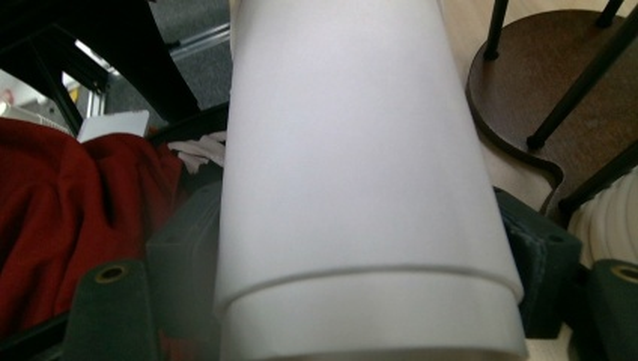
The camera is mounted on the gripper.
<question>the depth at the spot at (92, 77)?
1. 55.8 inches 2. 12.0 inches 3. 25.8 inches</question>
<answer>1. 55.8 inches</answer>
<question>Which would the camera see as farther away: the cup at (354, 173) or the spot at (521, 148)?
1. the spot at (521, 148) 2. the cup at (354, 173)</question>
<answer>1. the spot at (521, 148)</answer>
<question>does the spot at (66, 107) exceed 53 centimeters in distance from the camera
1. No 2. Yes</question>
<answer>2. Yes</answer>
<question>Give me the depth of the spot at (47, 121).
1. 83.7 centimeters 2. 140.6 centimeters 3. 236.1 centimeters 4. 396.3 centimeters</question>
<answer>2. 140.6 centimeters</answer>
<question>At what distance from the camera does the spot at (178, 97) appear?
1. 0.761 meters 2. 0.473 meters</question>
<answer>2. 0.473 meters</answer>
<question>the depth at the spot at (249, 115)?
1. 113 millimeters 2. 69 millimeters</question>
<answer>2. 69 millimeters</answer>
